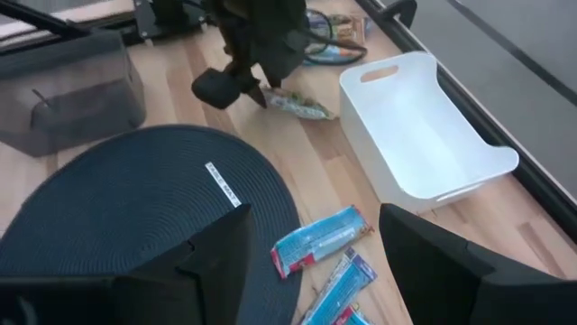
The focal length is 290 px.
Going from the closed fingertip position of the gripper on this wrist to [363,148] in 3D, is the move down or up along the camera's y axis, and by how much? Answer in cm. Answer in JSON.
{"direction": "up", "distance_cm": 3.9}

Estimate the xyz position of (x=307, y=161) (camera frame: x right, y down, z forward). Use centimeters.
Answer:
(2.6, -0.5, 40.9)

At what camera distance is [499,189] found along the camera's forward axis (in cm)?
37.7

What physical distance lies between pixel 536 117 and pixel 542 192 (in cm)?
151.6

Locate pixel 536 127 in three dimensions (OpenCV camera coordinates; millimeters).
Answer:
(1254, -188, 1463)

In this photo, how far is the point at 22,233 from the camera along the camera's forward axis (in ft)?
1.211

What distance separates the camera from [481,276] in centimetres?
5.8

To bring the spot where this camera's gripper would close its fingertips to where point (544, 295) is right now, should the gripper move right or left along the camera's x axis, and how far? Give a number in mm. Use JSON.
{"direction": "right", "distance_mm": 29}

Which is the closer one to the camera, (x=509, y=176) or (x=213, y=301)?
(x=213, y=301)

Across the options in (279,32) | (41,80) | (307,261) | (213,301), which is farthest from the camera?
(41,80)

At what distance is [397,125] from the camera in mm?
430

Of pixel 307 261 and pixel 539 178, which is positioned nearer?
pixel 307 261

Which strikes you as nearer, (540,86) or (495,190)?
(495,190)

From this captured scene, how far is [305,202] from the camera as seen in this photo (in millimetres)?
378

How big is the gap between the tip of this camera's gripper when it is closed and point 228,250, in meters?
0.043

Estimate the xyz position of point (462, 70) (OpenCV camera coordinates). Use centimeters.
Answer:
(101.2, -54.7, 168.6)

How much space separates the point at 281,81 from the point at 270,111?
66 millimetres

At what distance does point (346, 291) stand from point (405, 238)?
0.247 m

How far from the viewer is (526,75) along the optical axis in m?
1.645

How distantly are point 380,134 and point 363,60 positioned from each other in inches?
6.54

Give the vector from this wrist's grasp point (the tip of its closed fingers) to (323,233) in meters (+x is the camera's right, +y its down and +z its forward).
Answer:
(0.028, 0.058, 0.219)

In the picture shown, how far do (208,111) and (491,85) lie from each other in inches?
68.90

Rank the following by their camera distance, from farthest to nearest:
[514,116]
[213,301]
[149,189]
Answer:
[514,116] → [149,189] → [213,301]

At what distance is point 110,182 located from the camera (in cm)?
40.2

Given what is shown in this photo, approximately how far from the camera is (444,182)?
379 mm

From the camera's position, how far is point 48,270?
13.53 inches

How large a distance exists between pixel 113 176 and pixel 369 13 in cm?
53.6
